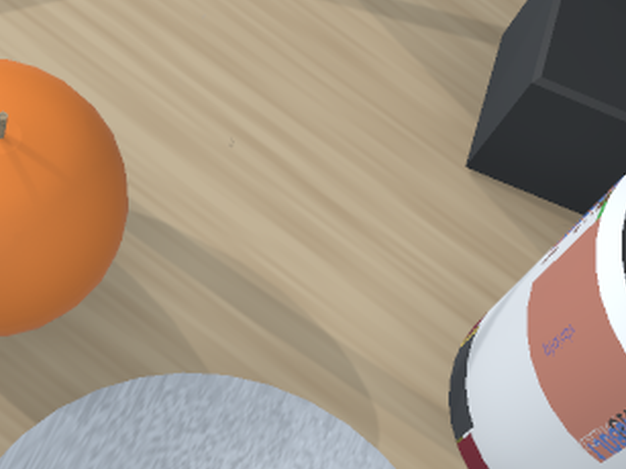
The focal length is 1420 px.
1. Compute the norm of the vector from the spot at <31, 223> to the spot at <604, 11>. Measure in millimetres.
210
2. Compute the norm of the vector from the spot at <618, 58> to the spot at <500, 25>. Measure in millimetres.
80
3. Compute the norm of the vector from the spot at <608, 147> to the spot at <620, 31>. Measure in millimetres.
38
